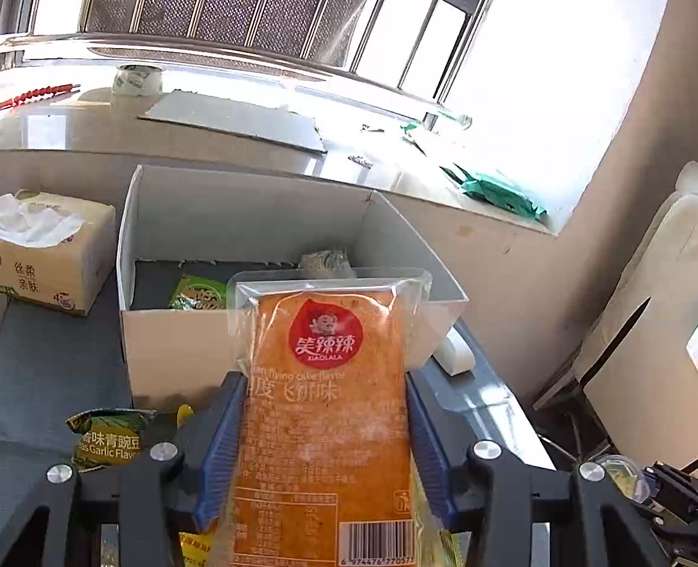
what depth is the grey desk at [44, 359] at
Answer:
9.4in.
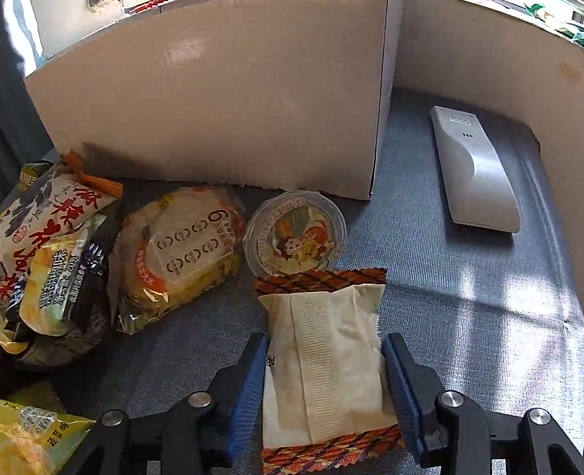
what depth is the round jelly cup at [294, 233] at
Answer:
5.2in.
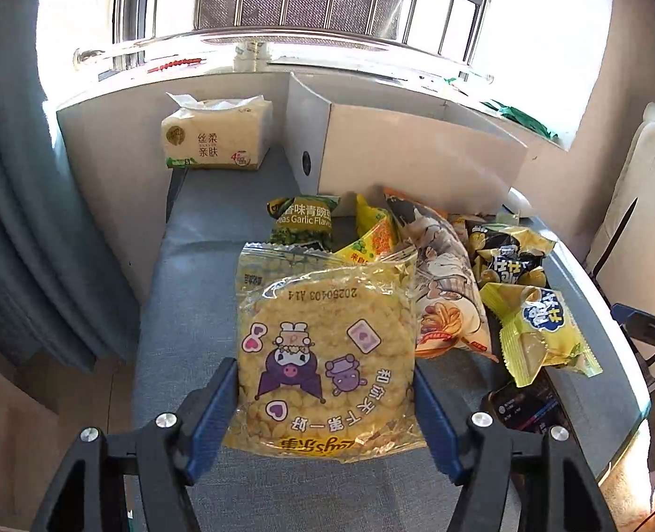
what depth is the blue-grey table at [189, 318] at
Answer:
7.5in.
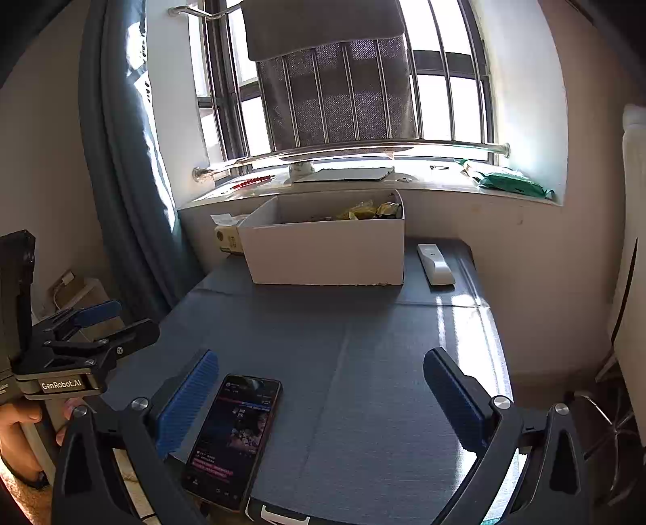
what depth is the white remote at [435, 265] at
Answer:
15.8in.
